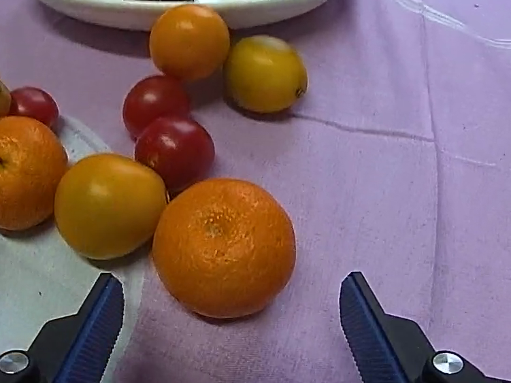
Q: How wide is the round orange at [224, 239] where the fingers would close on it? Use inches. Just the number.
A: 1.7
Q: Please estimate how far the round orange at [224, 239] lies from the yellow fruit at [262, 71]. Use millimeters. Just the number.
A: 94
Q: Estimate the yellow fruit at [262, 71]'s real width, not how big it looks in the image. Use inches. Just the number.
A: 1.5
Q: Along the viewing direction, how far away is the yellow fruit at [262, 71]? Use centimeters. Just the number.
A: 18.5
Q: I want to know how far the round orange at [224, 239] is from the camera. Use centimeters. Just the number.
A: 11.8
